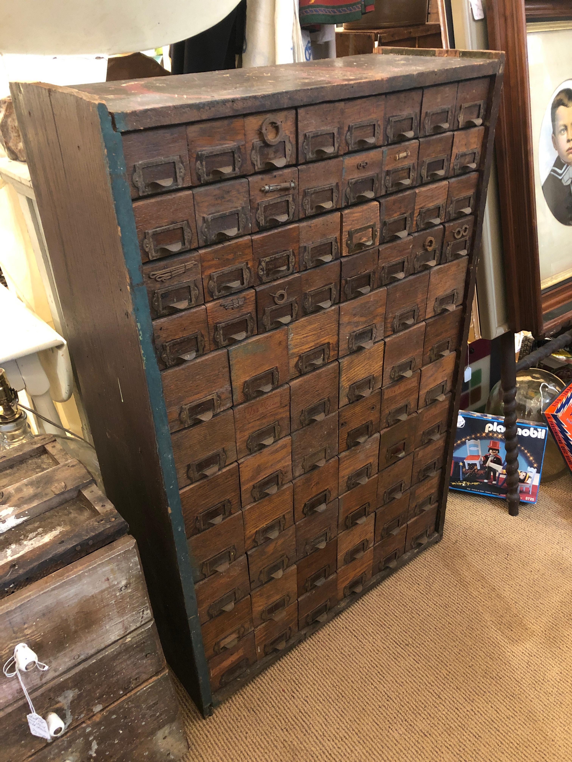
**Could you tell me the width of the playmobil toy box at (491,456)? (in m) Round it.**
About 0.24 m, judging by the image.

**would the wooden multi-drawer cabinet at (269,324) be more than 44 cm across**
Yes.

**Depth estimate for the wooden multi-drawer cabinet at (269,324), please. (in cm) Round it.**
Depth: 145 cm.

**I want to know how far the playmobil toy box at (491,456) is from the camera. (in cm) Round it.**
Somewhere near 228 cm.

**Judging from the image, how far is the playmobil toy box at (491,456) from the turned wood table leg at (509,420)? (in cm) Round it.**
My estimate is 18 cm.

